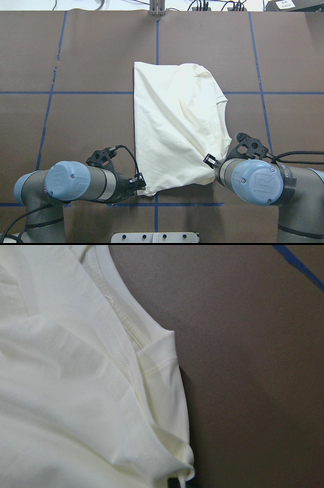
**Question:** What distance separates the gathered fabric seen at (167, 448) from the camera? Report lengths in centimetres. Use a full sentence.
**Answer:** The depth of the gathered fabric seen at (167, 448) is 19.6 cm.

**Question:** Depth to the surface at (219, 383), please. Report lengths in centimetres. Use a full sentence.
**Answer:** Looking through the camera, the surface at (219, 383) is about 22.3 cm away.

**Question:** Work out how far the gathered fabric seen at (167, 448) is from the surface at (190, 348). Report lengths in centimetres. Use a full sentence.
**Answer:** Measured in 3D, the distance from the gathered fabric seen at (167, 448) to the surface at (190, 348) is 9.7 cm.

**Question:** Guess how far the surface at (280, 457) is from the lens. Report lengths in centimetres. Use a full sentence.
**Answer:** The camera is separated from the surface at (280, 457) by 20.4 cm.

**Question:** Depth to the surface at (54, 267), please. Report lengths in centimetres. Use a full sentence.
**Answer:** In camera coordinates, the surface at (54, 267) has a depth of 26.4 cm.

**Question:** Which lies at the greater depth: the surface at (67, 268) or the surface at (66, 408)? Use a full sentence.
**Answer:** In terms of distance to the camera, between the surface at (67, 268) and the surface at (66, 408) the larger belongs to the surface at (67, 268).

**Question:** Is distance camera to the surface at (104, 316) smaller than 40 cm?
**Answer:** yep

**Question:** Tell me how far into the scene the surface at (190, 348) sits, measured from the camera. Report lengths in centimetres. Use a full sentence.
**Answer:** Judging by eye, the surface at (190, 348) is 23.3 cm from the camera.

